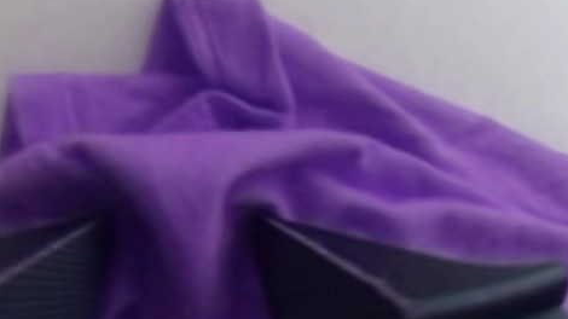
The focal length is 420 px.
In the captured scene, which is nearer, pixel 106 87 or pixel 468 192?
pixel 106 87

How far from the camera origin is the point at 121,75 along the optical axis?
0.112 meters

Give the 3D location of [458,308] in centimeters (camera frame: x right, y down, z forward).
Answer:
(2.2, 1.8, 4.6)

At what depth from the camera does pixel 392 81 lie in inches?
5.92

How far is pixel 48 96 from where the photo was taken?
0.107 metres

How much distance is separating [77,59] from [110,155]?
1.65 inches

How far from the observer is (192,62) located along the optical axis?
0.381ft

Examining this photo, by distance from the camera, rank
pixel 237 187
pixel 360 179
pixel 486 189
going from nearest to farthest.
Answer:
pixel 237 187 → pixel 360 179 → pixel 486 189

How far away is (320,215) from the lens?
12.6 cm

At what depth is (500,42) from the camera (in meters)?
0.187

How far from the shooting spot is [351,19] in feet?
0.488

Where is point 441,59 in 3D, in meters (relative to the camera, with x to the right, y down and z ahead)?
(0.071, -0.041, 0.170)

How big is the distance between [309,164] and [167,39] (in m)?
0.057

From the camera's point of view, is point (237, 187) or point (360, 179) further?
point (360, 179)

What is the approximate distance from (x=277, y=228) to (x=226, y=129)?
0.035 meters

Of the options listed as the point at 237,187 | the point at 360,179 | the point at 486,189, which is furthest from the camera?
the point at 486,189

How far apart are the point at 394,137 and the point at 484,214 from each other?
0.051 meters

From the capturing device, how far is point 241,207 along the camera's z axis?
106 mm

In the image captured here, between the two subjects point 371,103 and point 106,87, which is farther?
point 371,103

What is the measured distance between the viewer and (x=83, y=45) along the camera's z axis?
0.113 metres

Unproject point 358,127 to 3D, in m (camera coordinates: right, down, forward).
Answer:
(0.025, -0.010, 0.139)

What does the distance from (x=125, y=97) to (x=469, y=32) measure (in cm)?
15.4

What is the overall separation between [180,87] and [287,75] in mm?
33
